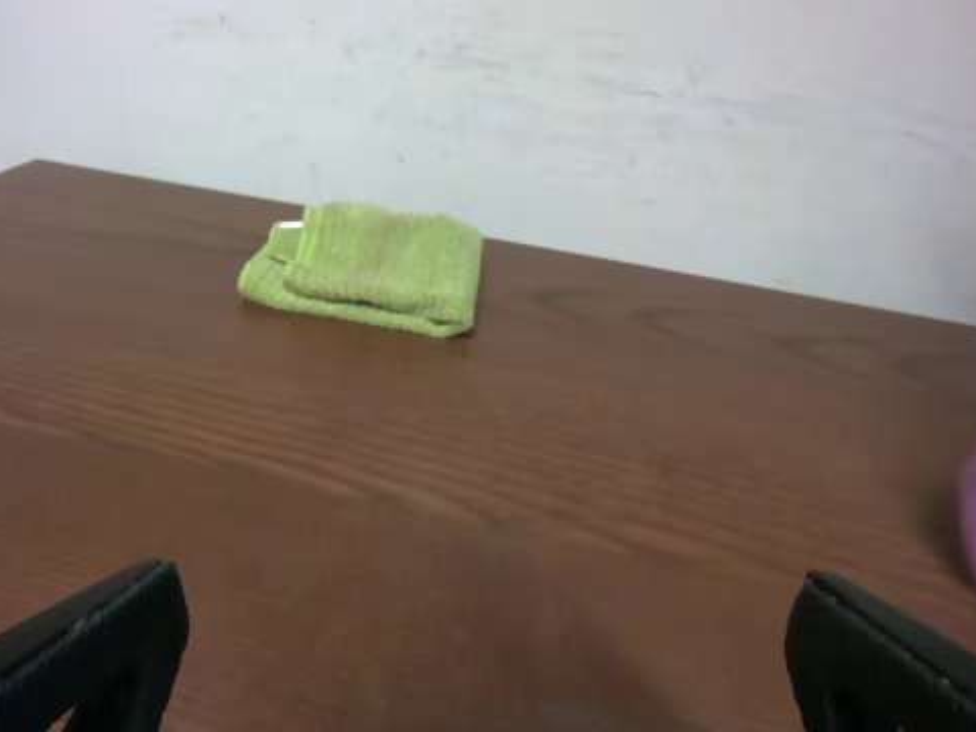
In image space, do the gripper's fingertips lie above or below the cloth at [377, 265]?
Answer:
below
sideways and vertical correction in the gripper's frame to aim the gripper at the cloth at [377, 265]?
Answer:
left 7.8 cm, down 7.4 cm
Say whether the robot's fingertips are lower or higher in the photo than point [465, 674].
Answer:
higher
